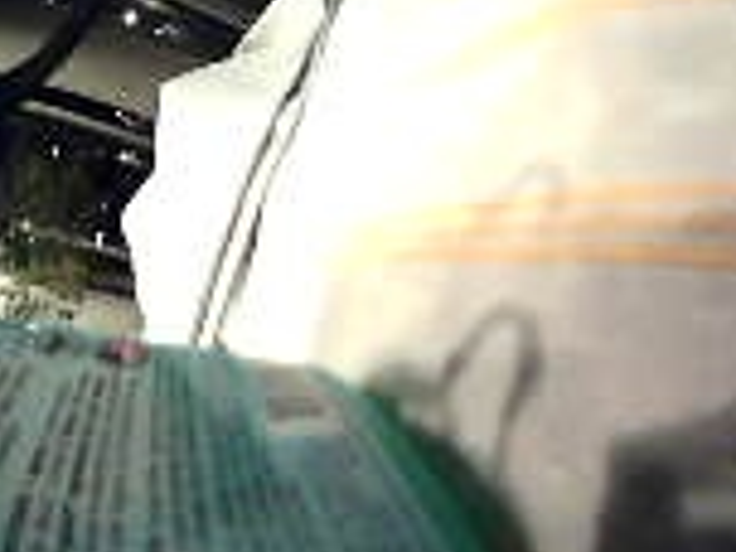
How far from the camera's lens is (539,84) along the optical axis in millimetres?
114

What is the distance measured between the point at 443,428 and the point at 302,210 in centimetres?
14.6

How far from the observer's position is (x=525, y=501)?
7.8 centimetres

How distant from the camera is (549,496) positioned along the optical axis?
0.242ft

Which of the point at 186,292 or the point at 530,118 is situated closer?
the point at 530,118

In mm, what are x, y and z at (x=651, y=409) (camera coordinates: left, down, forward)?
(-58, 25, 64)

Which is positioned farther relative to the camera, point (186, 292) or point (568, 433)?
point (186, 292)

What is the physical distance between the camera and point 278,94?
0.261m

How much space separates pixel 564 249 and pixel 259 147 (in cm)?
20.9

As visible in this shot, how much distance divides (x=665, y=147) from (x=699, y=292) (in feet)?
0.123

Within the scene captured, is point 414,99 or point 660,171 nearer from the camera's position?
point 660,171

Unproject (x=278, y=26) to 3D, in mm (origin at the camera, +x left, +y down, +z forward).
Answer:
(88, -254, 346)

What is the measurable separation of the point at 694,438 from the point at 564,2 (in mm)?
146

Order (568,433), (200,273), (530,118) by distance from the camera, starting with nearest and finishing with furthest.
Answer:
(568,433), (530,118), (200,273)

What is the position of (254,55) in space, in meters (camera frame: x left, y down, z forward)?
(0.105, -0.212, 0.332)

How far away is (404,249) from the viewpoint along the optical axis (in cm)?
14.0

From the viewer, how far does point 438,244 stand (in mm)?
127

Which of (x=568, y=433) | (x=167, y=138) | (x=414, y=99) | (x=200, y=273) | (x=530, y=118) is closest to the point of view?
(x=568, y=433)

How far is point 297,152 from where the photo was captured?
0.243m

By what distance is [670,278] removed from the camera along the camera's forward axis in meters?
0.069

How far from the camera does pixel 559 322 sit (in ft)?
0.288

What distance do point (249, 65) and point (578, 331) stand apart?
345mm

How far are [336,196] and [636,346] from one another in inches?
5.82
